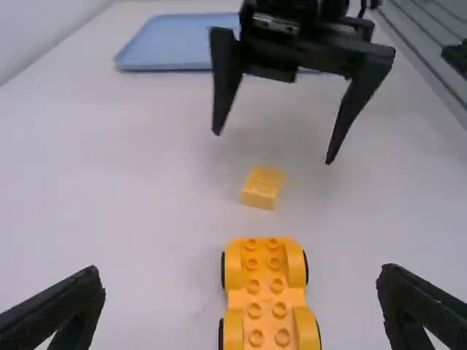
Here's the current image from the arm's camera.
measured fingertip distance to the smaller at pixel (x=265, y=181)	179 mm.
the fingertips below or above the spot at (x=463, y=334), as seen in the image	Above.
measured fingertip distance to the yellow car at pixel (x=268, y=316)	104 mm.
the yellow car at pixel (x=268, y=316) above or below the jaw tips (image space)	Below.
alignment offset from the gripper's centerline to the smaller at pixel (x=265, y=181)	23 mm right, 50 mm down.
